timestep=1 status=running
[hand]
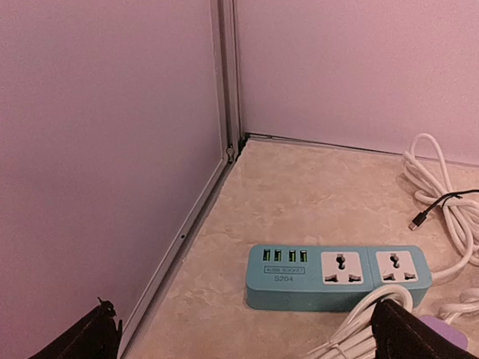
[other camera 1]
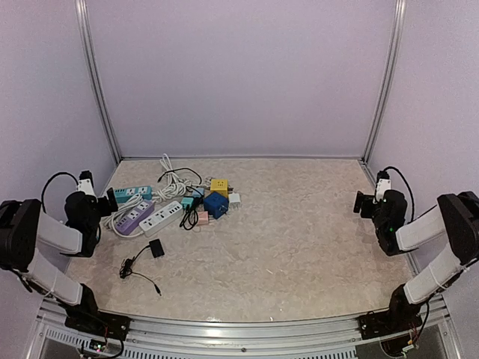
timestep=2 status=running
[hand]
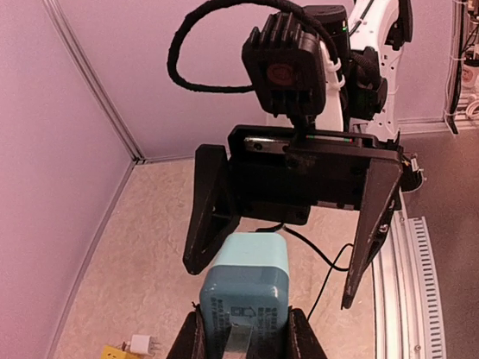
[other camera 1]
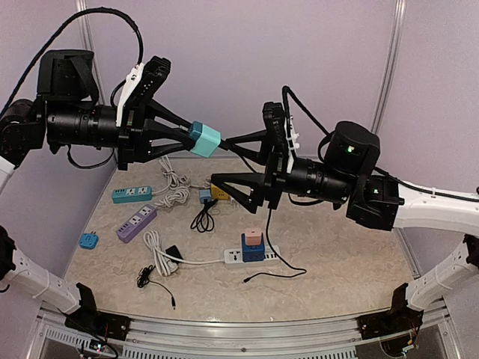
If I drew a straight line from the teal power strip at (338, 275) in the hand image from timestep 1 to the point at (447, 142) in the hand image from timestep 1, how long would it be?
~35.2 centimeters
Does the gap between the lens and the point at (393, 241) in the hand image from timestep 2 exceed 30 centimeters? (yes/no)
yes
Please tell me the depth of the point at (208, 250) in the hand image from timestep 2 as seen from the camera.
~18.2 centimeters
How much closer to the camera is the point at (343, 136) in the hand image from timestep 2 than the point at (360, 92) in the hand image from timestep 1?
24.3 centimeters
